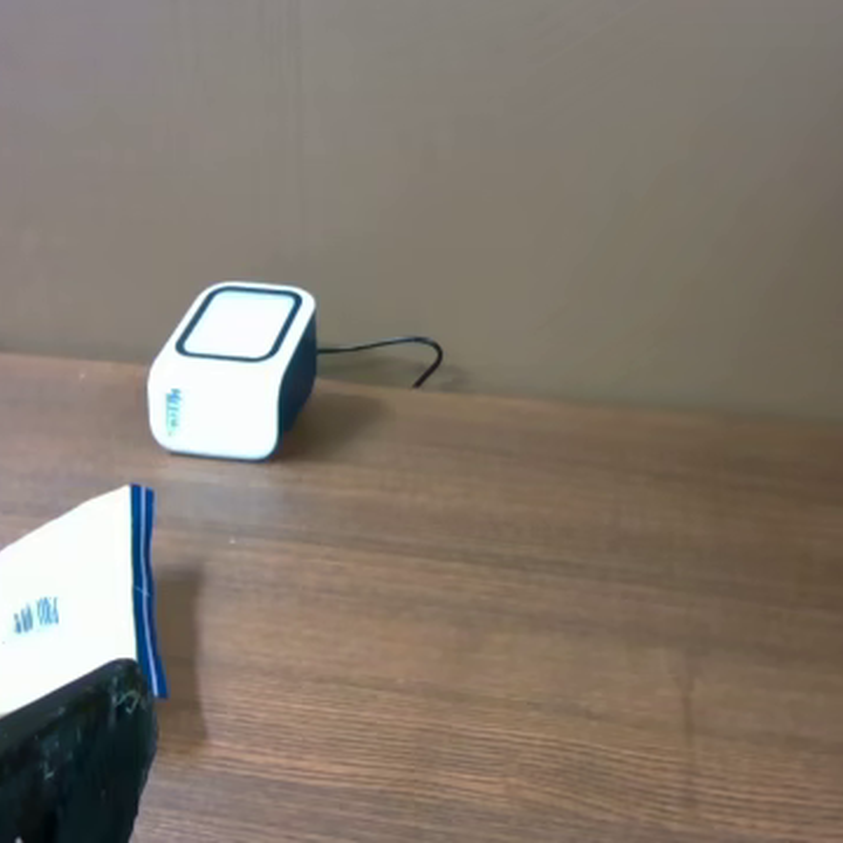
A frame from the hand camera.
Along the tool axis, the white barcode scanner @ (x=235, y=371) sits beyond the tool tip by 39.0 centimetres.
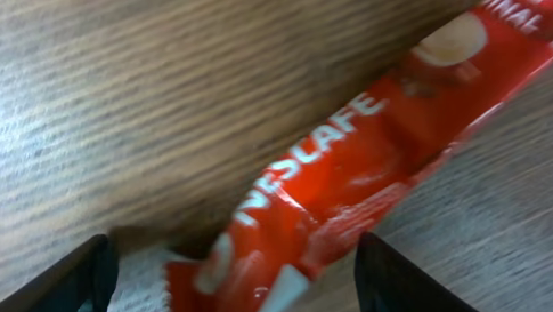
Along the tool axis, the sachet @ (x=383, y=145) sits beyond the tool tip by 1.0 centimetres.
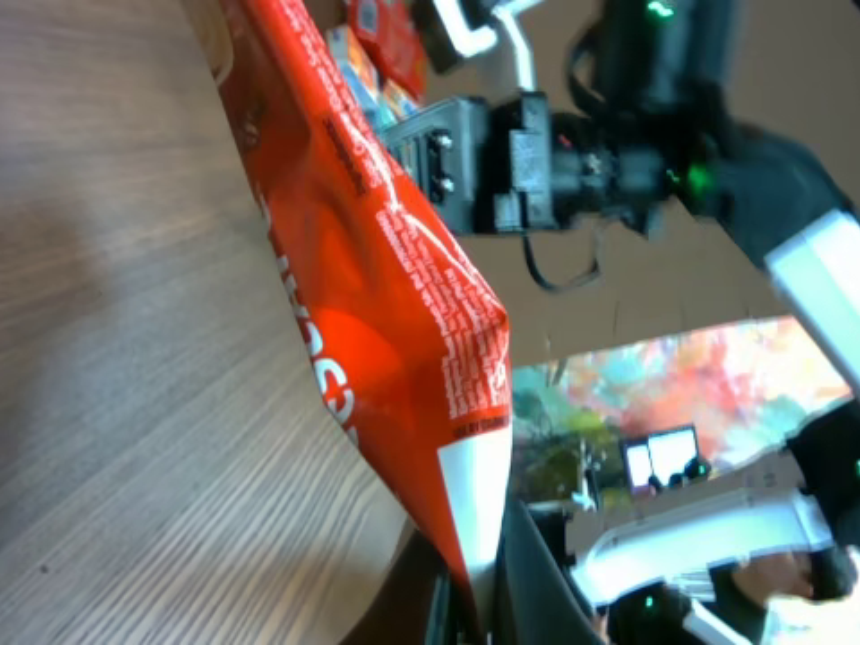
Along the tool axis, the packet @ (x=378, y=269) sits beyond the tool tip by 0.7 centimetres.
